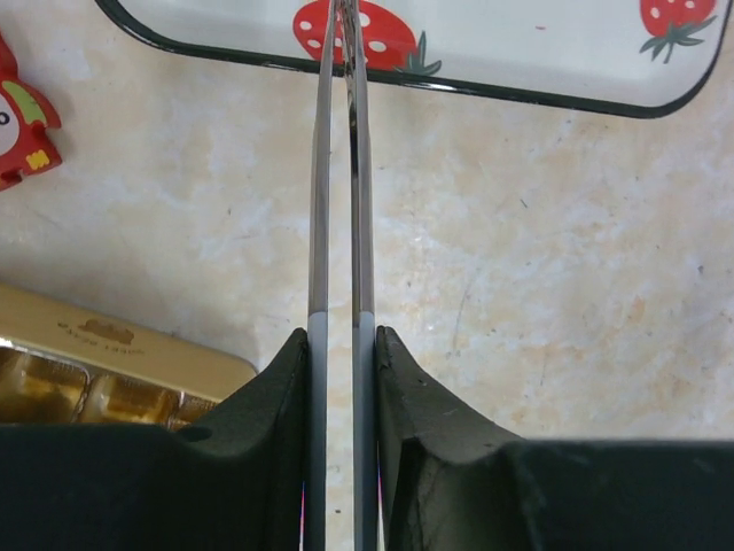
camera-to-spot at column 281, row 442 distance ... 2.9 in
depth of the spot at column 158, row 217 ... 10.3 in
line length the spot at column 266, row 126 to the spot at column 281, row 442 ... 8.7 in
